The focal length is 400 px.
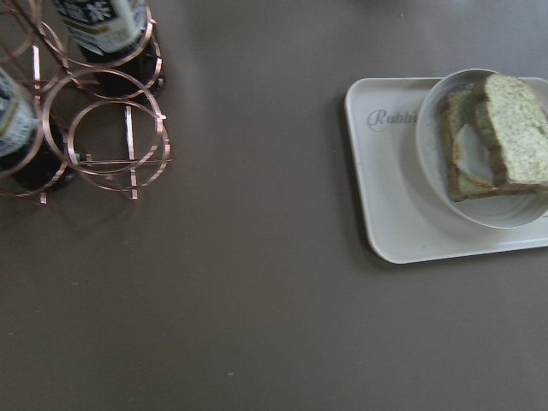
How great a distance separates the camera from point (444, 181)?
1.588 ft

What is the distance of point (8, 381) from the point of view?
14.40 inches

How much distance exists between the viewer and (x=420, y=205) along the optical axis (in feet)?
1.558

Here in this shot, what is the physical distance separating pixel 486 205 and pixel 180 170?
0.371m

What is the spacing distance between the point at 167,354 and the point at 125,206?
0.509ft

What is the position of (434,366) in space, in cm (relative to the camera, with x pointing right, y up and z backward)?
(17.9, -17.7, -44.4)

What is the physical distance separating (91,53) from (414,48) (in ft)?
1.261

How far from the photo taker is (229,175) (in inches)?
17.17

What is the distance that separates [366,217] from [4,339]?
380mm

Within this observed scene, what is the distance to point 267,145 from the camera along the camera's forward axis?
1.476 ft

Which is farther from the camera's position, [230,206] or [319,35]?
[319,35]

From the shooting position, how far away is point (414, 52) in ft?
1.675

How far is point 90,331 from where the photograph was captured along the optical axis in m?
0.385

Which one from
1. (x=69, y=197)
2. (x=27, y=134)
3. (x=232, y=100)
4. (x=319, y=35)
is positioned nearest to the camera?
(x=27, y=134)

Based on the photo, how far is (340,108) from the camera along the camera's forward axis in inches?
18.73

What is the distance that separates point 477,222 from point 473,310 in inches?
4.13

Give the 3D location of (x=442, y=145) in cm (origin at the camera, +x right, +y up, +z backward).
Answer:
(20.7, 7.6, -49.2)

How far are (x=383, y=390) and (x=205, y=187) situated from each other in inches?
11.41

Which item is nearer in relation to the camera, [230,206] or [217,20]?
[230,206]

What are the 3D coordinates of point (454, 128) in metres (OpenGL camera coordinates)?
(0.215, 0.095, -0.477)

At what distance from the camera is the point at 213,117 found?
0.443 m

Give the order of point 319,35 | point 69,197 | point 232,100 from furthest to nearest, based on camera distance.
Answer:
point 319,35 > point 232,100 > point 69,197

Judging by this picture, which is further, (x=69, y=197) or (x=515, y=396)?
(x=515, y=396)
